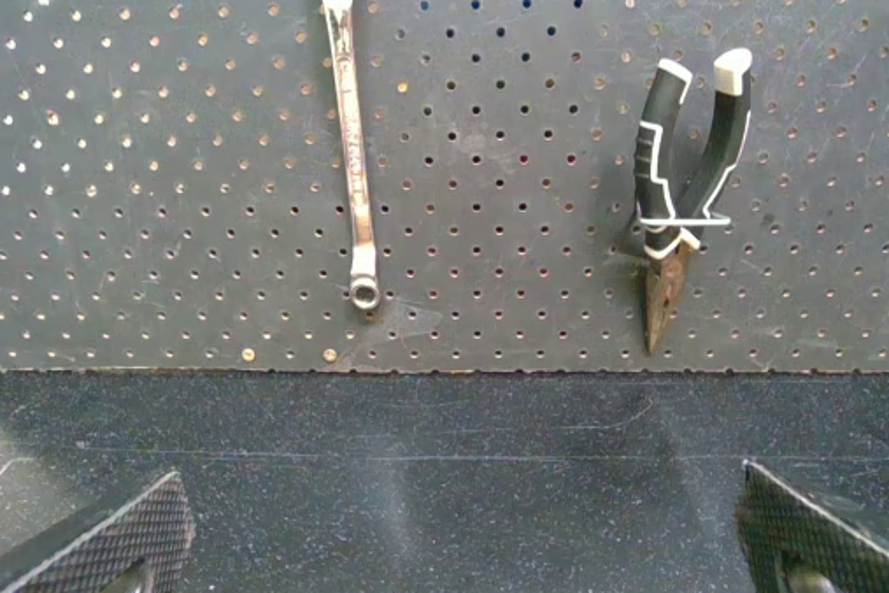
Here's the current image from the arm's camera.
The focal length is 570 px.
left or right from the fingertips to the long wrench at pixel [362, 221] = Left.
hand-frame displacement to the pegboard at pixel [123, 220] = 0.209 meters left / 0.038 meters down / 0.235 meters forward.
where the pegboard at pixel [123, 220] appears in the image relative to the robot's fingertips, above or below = Above.
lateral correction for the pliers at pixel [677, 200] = Right.
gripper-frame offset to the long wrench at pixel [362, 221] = 0.065 meters left / 0.035 meters down / 0.233 meters forward.
